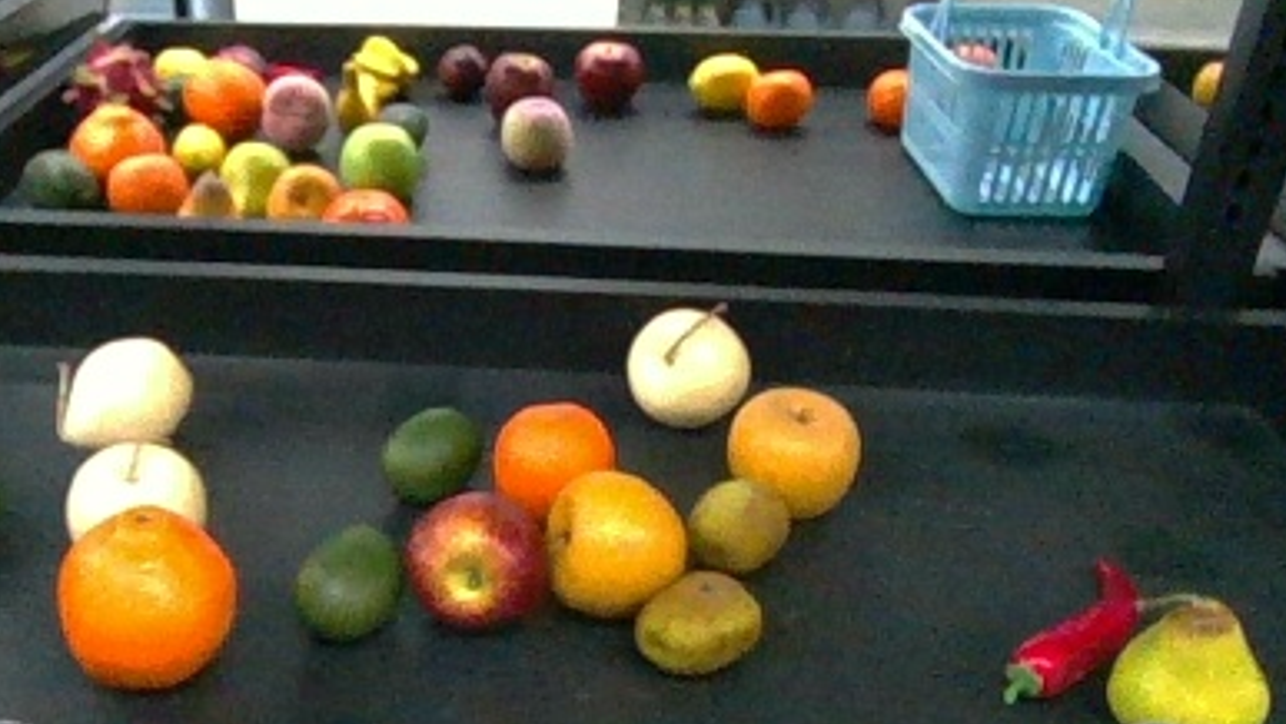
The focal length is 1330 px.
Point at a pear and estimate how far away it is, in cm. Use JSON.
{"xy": [1184, 675], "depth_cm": 66.2}
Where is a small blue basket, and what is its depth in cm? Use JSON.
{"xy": [1015, 137], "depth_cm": 139.7}
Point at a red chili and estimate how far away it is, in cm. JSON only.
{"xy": [1081, 642], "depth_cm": 73.7}
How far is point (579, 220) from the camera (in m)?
1.399
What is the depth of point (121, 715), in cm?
70.9
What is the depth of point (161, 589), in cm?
68.9
